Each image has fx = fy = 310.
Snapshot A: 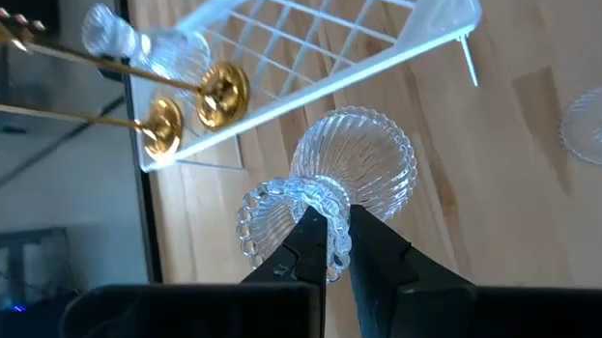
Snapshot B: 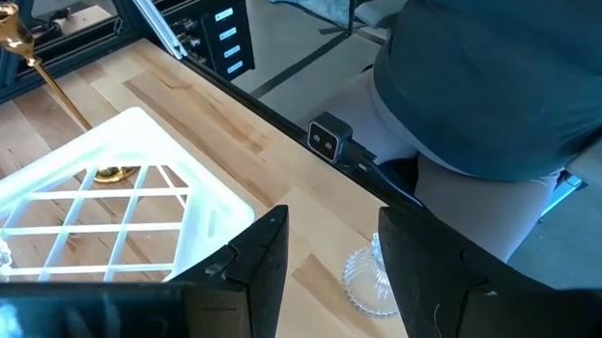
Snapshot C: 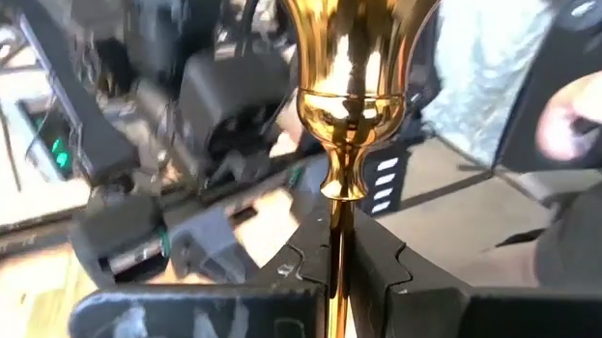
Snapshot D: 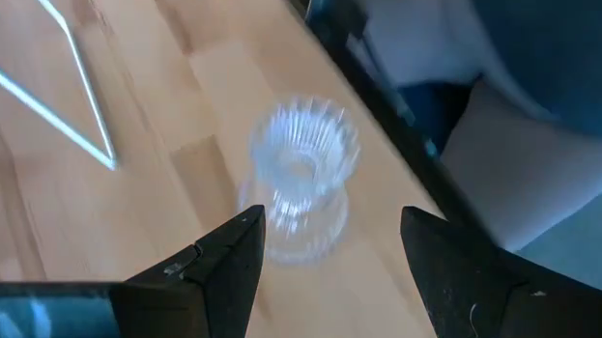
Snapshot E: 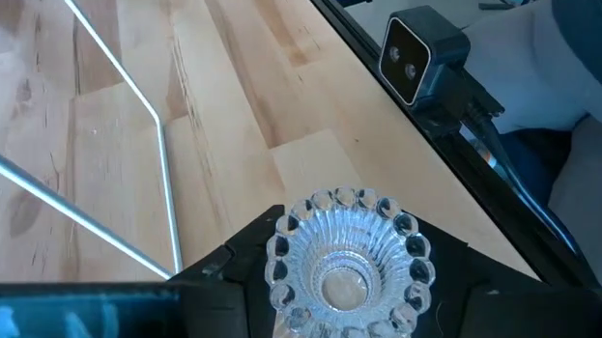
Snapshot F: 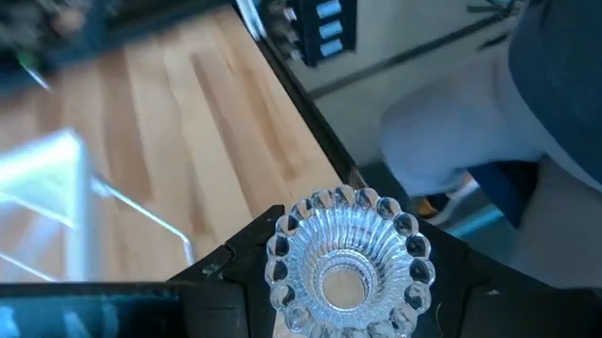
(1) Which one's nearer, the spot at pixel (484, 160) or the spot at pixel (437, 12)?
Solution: the spot at pixel (484, 160)
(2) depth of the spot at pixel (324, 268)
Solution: ~0.08 metres
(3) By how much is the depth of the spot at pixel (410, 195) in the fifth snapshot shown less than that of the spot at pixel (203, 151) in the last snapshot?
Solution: 0.18 metres
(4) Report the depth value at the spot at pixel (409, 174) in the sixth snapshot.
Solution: ~0.79 metres
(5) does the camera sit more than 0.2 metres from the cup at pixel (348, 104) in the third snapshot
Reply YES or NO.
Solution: NO
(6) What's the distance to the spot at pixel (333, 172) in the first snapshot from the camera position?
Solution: ~0.13 metres
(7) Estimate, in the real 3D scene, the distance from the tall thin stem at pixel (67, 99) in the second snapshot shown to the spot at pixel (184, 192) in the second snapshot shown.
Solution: ~0.23 metres
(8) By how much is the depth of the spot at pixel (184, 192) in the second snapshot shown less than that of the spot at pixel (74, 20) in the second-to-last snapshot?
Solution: 0.13 metres
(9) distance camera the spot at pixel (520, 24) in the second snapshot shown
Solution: ~0.42 metres
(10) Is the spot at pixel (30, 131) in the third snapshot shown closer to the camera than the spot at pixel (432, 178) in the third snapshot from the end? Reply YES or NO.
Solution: NO
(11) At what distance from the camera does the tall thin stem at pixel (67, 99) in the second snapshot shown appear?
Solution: ~0.33 metres
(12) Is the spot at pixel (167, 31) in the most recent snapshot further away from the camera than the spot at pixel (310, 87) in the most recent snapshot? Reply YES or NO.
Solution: NO
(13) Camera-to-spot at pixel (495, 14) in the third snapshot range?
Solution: ~1.91 metres
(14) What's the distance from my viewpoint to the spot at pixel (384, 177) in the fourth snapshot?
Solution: ~0.21 metres
